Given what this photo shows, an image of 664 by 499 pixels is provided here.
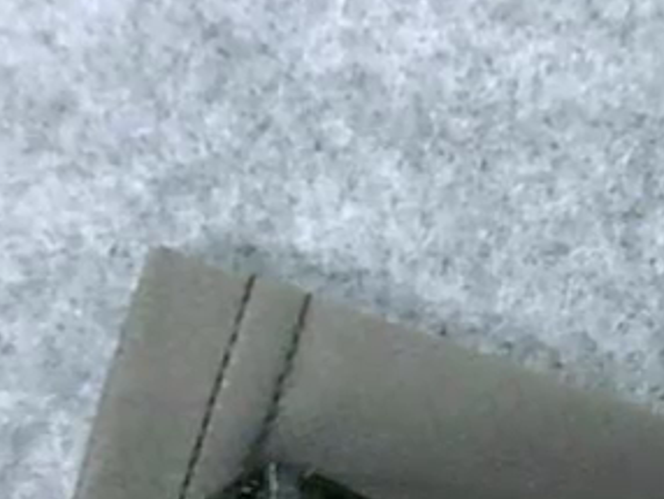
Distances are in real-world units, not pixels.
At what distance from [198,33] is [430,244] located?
36 millimetres

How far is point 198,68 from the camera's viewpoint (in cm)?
12.2

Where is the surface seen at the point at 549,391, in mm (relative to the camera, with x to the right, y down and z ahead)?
(26, 17, 123)

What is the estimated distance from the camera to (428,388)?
123 millimetres

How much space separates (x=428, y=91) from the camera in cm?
12.4

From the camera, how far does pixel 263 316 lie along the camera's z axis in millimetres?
121

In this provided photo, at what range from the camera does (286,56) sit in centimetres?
12.3

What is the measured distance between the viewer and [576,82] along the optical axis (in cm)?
12.6

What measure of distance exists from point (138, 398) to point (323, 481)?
24mm

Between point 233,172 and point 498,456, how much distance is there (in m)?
0.046

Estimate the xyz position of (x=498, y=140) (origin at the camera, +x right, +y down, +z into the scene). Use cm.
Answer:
(2.0, -1.3, 12.5)

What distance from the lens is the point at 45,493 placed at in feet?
0.403

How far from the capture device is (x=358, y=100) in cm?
12.4

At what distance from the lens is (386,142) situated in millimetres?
124

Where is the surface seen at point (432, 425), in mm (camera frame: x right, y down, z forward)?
(12, 21, 123)

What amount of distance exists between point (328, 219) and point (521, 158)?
0.079 feet

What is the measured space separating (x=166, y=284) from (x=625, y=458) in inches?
2.28
